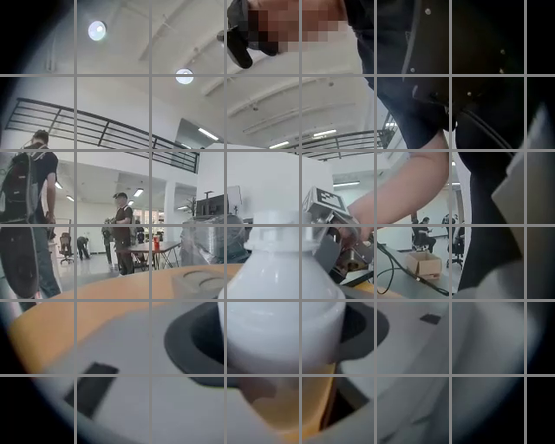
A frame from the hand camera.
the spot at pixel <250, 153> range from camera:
12.6 feet.
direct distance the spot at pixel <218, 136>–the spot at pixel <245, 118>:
7.0 feet.
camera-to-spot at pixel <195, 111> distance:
15.5 feet.
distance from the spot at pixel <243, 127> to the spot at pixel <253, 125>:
2.5 feet.
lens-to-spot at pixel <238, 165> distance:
13.2 feet.
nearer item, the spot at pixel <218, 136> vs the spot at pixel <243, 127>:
The spot at pixel <218, 136>.
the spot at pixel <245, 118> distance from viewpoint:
22.3 feet.
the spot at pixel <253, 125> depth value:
23.9 feet.
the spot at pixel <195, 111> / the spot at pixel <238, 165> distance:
14.9 feet.
